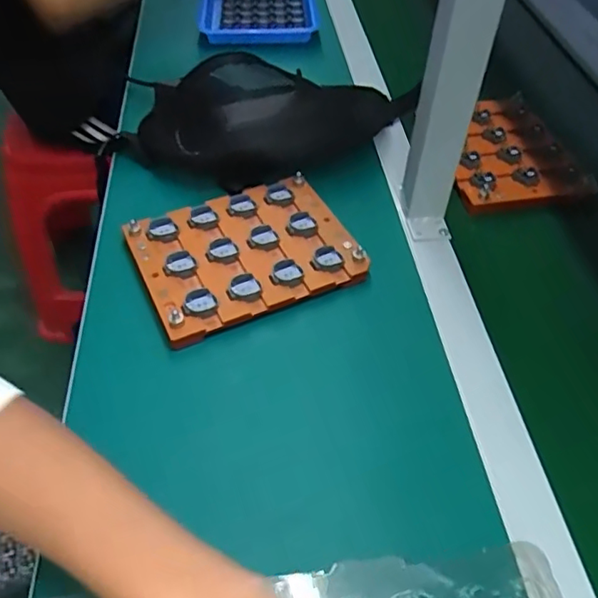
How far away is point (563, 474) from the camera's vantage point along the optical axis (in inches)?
26.68

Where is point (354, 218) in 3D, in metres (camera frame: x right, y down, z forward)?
(0.055, -0.079, 0.566)

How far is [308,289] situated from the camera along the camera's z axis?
1.637 ft

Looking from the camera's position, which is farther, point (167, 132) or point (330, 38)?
point (330, 38)

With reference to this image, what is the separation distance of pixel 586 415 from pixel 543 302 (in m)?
0.150

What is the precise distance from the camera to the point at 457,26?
43.5 centimetres

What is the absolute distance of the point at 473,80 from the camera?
0.474 meters

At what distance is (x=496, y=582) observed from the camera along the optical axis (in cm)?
34.0

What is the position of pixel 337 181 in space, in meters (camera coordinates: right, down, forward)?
(0.040, -0.122, 0.596)

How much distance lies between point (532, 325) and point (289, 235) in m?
0.299

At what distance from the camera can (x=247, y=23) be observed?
0.899 metres

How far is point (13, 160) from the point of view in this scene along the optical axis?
1043 mm

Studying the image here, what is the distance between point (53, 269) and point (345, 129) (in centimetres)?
96.6

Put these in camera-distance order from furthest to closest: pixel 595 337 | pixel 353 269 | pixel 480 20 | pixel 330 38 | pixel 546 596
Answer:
pixel 330 38 > pixel 595 337 > pixel 353 269 > pixel 480 20 > pixel 546 596

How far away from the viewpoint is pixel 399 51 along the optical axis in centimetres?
117.5

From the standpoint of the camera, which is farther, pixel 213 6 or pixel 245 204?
pixel 213 6

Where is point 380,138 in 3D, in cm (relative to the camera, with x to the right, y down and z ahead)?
(9.3, -18.3, 65.1)

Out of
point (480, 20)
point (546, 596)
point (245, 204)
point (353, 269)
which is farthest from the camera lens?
point (245, 204)

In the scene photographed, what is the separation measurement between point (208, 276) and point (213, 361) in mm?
82

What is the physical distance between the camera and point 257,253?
52.6cm

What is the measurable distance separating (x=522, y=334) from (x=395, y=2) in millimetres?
952

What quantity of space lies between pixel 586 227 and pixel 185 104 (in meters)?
0.462

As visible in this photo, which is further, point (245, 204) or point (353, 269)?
point (245, 204)
